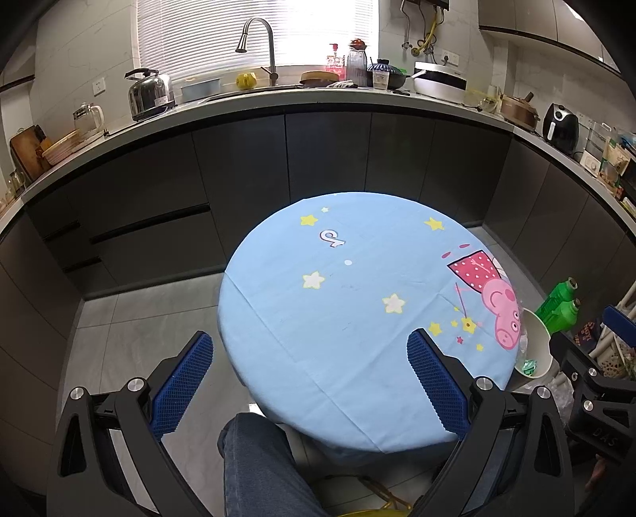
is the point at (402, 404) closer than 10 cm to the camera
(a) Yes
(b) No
(b) No
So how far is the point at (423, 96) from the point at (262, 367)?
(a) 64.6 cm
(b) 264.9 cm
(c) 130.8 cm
(c) 130.8 cm
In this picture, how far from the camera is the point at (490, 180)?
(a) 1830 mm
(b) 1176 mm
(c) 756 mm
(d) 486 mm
(b) 1176 mm
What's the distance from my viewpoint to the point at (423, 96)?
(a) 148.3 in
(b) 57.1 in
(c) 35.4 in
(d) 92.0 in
(c) 35.4 in
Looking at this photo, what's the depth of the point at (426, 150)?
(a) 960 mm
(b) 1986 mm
(a) 960 mm
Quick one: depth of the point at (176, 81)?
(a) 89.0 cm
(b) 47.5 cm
(a) 89.0 cm
